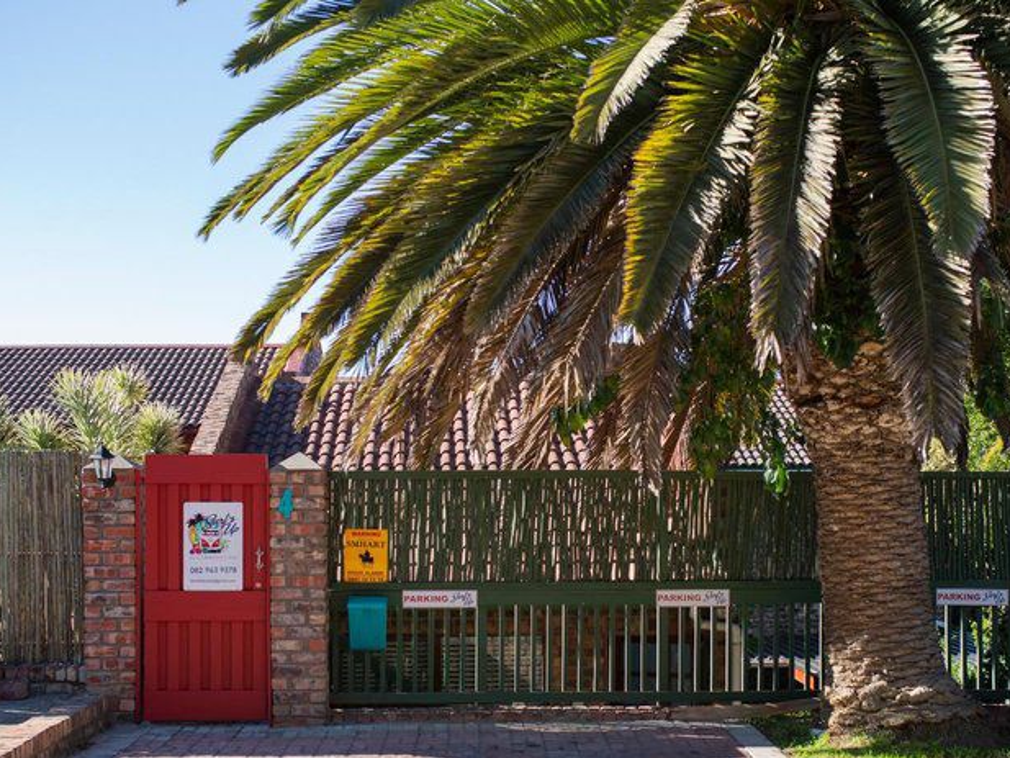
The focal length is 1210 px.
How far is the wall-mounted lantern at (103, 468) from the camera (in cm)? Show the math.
Edge pixels: (102, 442), (104, 488)
Physical span ≈ 37.0 cm
Apparent span = √((104 − 102)² + (488 − 442)²) = 46 px
Distance = focal length × physical span ÷ apparent span = 1210 × 37.0 ÷ 46 = 973.3 cm
